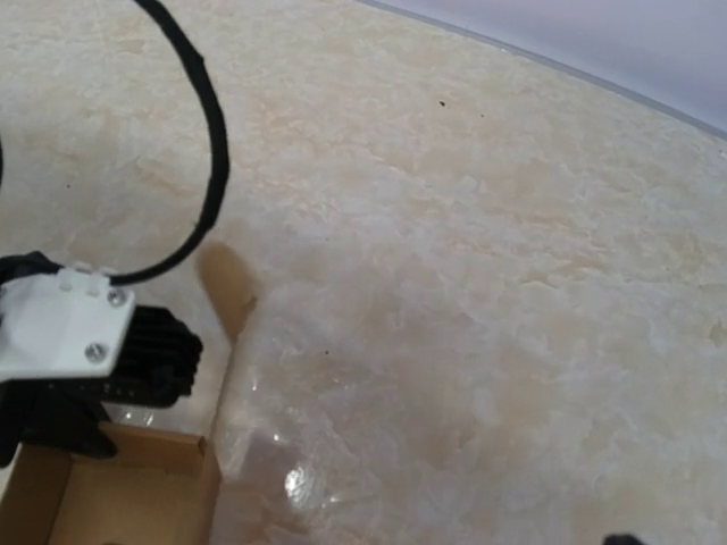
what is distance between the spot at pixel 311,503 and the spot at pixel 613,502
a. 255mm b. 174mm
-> b. 174mm
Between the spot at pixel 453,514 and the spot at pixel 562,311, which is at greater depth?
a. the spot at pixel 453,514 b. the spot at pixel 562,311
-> b. the spot at pixel 562,311
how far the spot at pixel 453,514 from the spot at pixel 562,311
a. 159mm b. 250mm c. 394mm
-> a. 159mm
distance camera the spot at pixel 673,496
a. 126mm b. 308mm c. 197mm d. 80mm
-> b. 308mm
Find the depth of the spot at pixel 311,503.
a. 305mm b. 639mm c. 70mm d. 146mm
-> a. 305mm
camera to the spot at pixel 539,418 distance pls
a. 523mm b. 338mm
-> b. 338mm
